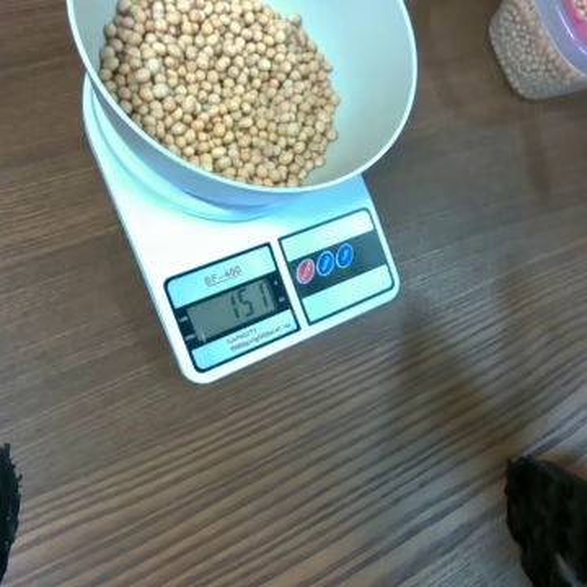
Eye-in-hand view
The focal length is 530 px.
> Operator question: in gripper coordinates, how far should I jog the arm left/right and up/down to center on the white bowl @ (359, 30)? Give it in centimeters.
Right: 4.8 centimeters and up: 7.6 centimeters.
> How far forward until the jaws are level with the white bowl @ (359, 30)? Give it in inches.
10.2 inches.
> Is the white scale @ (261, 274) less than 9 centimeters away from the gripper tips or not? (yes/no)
No.
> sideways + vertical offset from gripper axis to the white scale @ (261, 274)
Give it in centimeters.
Left: 0.7 centimeters and down: 5.3 centimeters.
